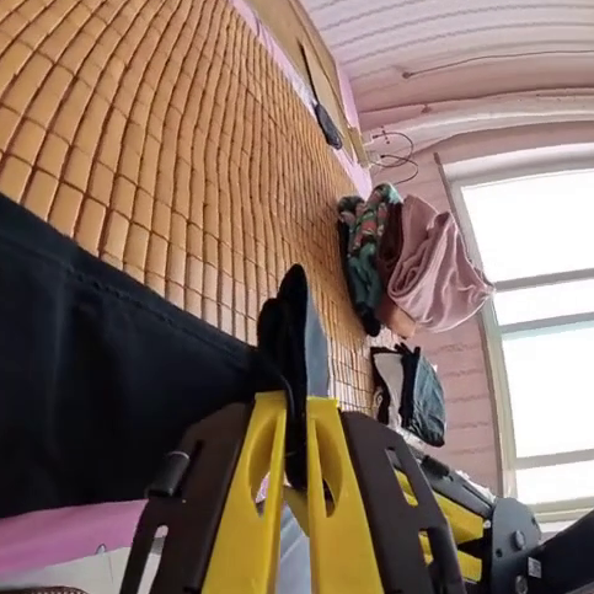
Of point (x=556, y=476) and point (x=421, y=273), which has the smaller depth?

Point (x=421, y=273).

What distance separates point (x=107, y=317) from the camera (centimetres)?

~23.6 centimeters.

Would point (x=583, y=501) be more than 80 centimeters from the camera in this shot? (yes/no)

Yes.

